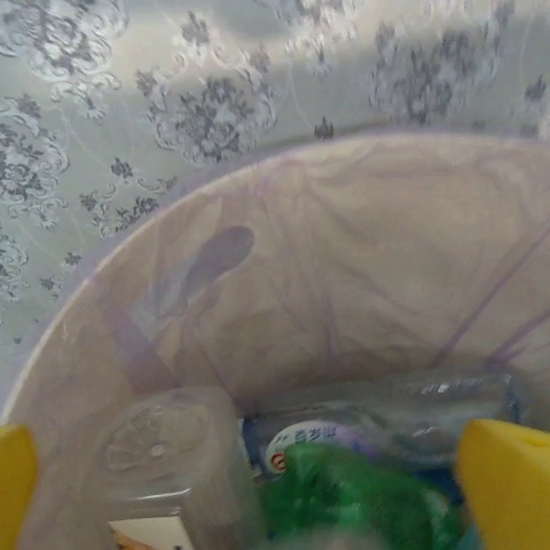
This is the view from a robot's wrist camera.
**Describe the move, relative to the hand, that would put the fingertips at the blurred green bottle seen at x=368, y=499. Answer in centimetres. Answer in JSON. Count left and down and forward as positive.**
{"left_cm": -6.0, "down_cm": 11.9, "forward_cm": 8.0}

**After a 12 cm push forward along its pointing axis, is the end effector still shy of the pink liner seen at x=368, y=264? Answer in JSON.**
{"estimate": true}

**Q: lateral offset of the pink liner seen at x=368, y=264 from the end effector's fingertips. Answer in centimetres. Answer in JSON. Positive means left.**
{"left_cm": -7.0}

